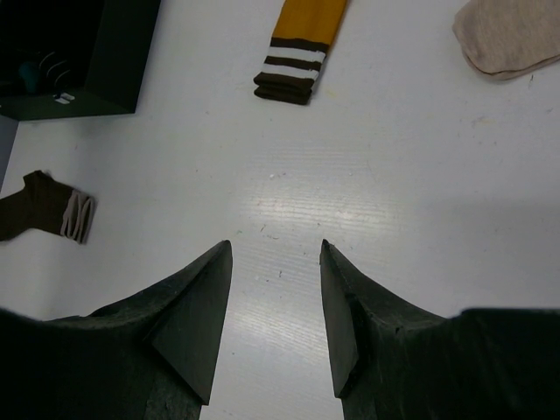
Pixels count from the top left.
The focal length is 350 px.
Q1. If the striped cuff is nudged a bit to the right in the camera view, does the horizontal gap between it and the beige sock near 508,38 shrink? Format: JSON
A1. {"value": "yes"}

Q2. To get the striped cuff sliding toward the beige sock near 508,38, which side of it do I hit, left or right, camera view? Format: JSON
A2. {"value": "left"}

